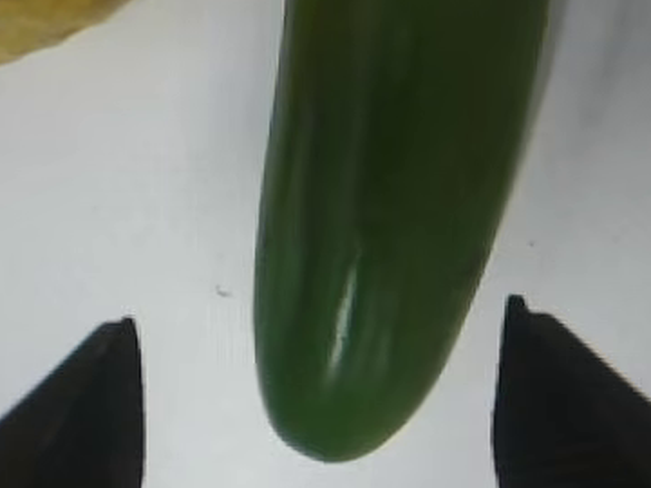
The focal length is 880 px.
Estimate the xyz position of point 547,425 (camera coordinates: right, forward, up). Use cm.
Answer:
(2.5, 10.1, -2.0)

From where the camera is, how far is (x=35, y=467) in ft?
0.273

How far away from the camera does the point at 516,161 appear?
0.616 ft

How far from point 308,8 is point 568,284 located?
0.083 m

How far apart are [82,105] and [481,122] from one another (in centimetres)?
9.5

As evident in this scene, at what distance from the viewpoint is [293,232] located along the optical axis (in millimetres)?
164

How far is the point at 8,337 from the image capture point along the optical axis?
218 mm

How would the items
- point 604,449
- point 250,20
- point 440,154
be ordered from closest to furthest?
point 604,449 < point 440,154 < point 250,20

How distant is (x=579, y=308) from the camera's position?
0.633 feet

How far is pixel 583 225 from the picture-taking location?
18.8cm

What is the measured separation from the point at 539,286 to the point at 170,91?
9.2 centimetres

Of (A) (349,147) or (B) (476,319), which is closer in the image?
(A) (349,147)

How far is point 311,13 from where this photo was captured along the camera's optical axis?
155mm

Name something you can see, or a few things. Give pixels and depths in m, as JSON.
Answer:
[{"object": "cucumber", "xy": [415, 56], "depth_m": 0.150}]

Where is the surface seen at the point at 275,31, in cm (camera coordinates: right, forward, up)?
(-1.1, 19.0, 4.6)

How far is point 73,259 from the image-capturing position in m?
0.210

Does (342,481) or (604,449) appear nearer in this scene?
(604,449)

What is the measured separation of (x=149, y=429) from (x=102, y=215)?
5.3cm
